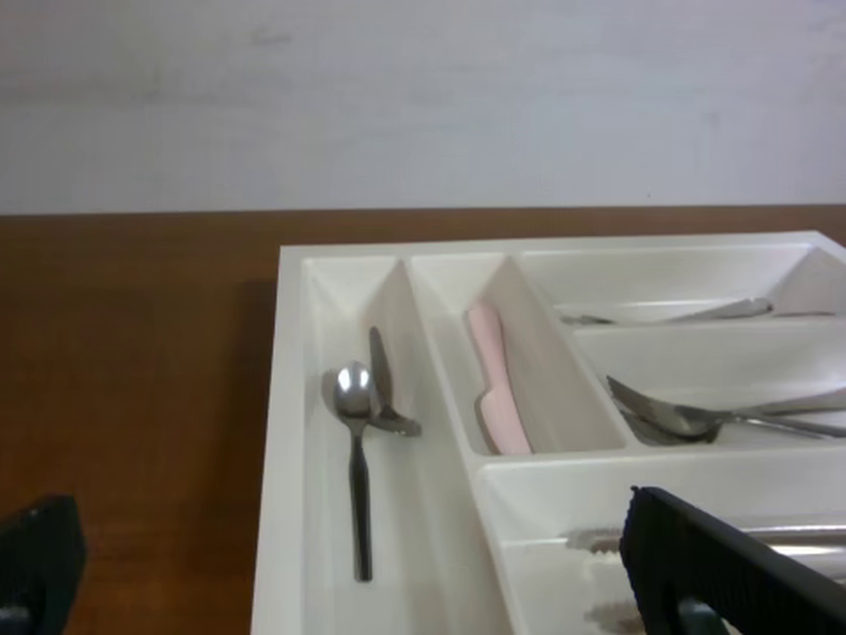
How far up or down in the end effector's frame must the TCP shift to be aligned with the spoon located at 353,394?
Down 115 mm
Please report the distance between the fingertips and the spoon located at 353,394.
Approx. 241 mm
